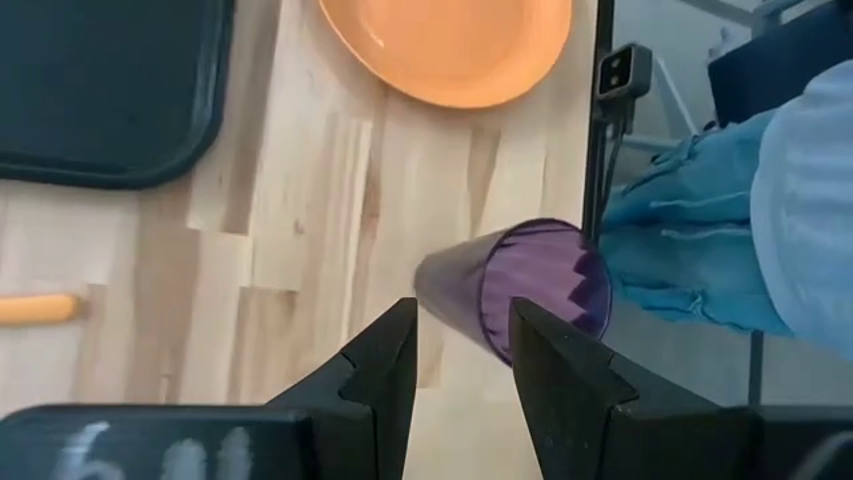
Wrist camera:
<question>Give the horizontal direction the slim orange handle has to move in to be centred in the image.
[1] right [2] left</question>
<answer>1</answer>
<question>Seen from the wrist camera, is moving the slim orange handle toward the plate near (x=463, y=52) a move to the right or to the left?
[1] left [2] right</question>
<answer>2</answer>
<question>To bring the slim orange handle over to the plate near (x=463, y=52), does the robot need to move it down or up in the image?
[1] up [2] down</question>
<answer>1</answer>
